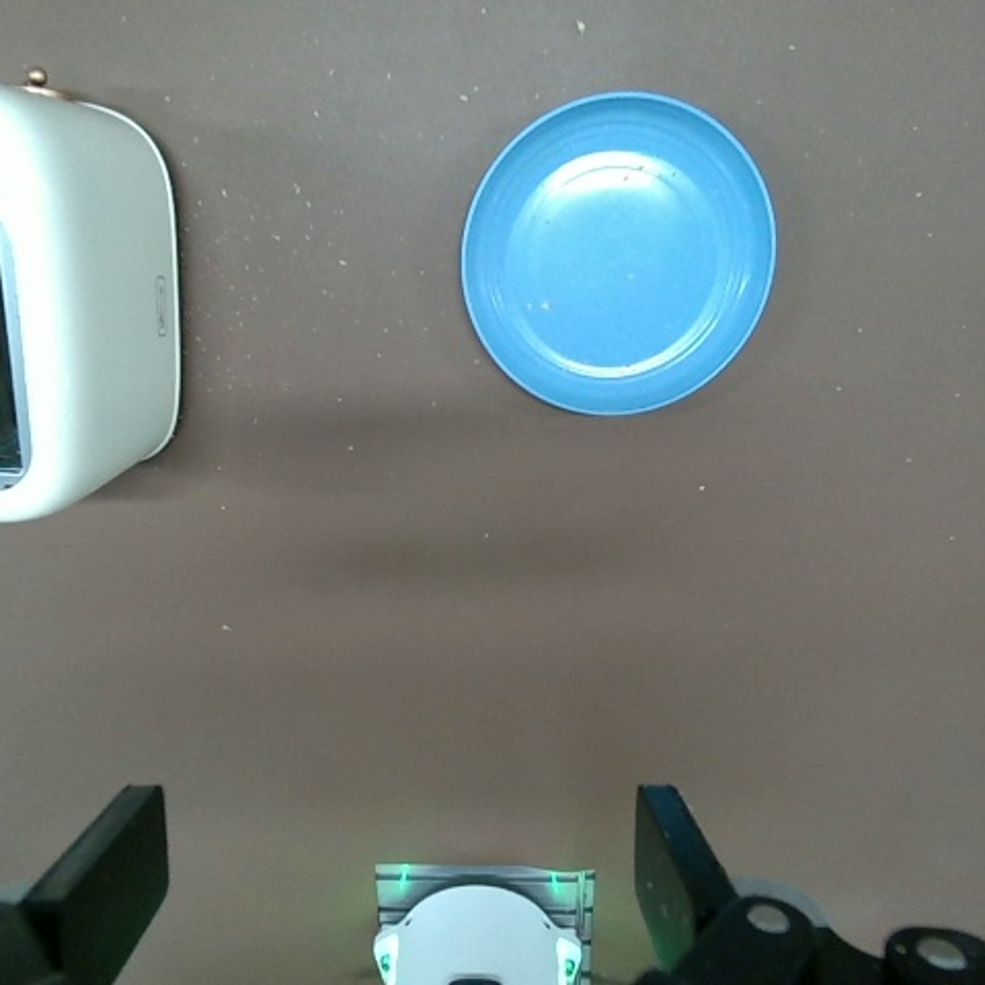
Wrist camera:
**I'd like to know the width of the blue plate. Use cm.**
19.8

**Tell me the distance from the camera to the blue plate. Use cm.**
51.9

